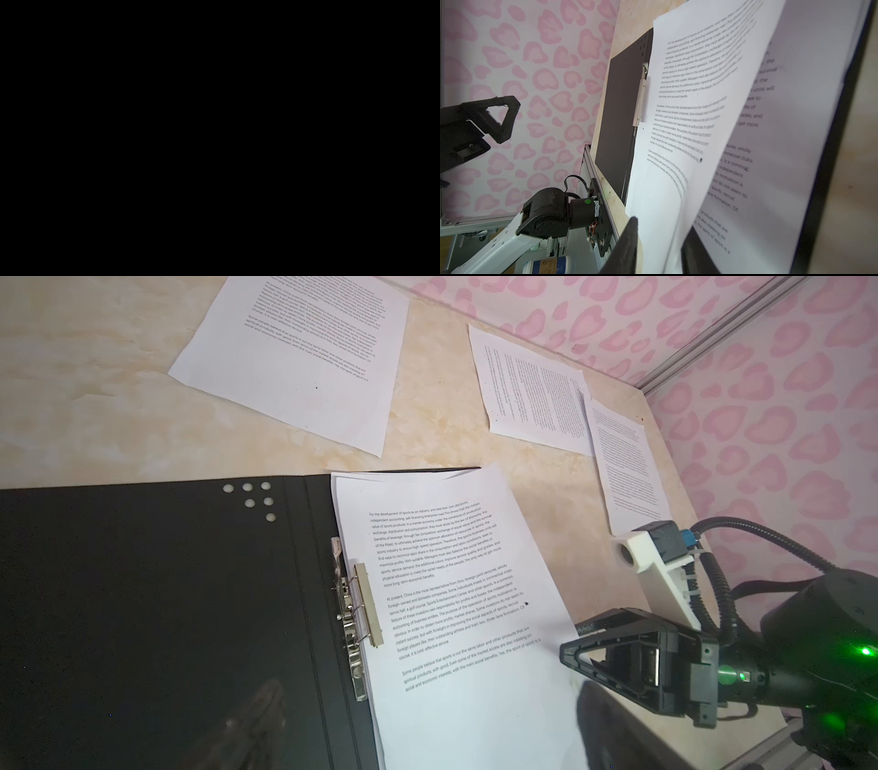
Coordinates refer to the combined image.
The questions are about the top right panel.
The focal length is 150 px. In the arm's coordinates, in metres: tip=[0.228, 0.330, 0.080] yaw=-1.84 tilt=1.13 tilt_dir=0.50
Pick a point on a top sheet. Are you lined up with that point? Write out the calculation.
Top sheet: pixel (689, 118)
Where the gripper would land if lowered straight down: (720, 211)
Offset right in the image: about -0.028 m
Offset up in the image: about 0.086 m
Image right, in the arm's axes = (cos(yaw), sin(yaw)) = (cos(-1.84), sin(-1.84)) = (-0.266, -0.964)
Image up, in the arm's axes = (-sin(yaw), cos(yaw)) = (0.964, -0.266)
Move = offset right * image right + offset up * image up = -0.028 * (-0.266, -0.964) + 0.086 * (0.964, -0.266) = (0.090, 0.004) m
New position = tip + move = (0.228, 0.330) + (0.090, 0.004) = (0.318, 0.334) m
Length of the move = sqrt(0.090^2 + 0.004^2) = 0.090 m
Lined up (within 0.02 m)? 0.090 >= 0.02, so no
